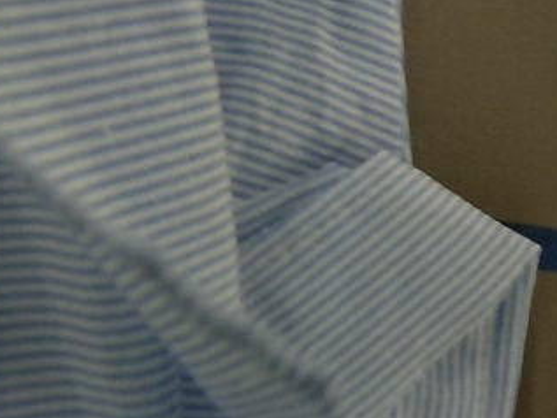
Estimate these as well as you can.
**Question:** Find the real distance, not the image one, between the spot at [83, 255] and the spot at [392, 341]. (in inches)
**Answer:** 2.4

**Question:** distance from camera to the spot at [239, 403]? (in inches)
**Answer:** 6.1

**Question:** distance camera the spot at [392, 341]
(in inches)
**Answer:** 6.5

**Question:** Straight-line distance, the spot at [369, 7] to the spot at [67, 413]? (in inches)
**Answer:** 3.9

